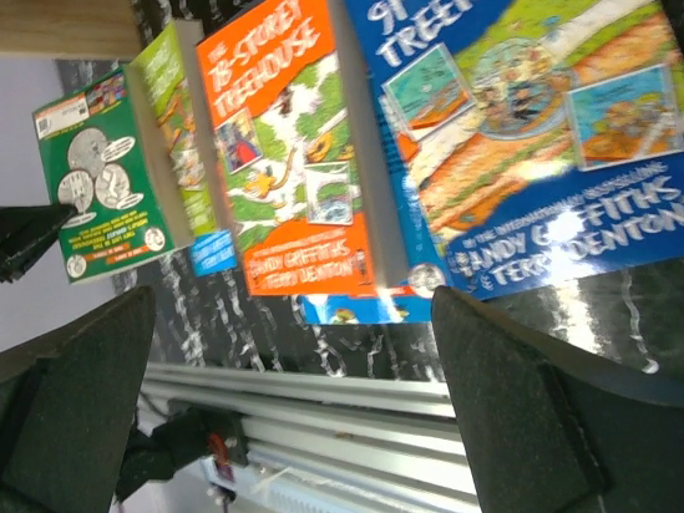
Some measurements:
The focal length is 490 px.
- Would a move to the left bring the gripper in line with the blue cartoon cover @ [523, 57]? Answer yes or no.
- No.
- fingertips to the blue cartoon cover @ [523, 57], forward component along the gripper's axis only? Tell me briefly.
- 13.4 cm from the fingertips.
